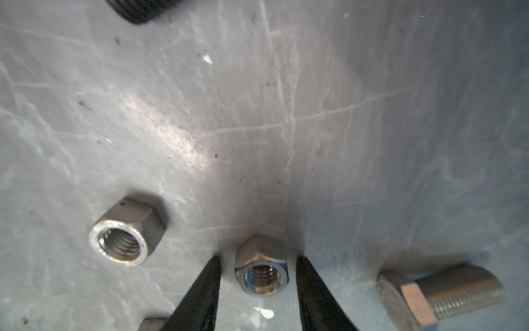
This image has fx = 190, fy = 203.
### Horizontally in the frame, is the hex-head bolt at (430, 299) to the right or left of the hand?
right

### The hex-head bolt at (430, 299) is fixed in place; which horizontal direction should the silver nut at (259, 285) be shifted to reach it?
right

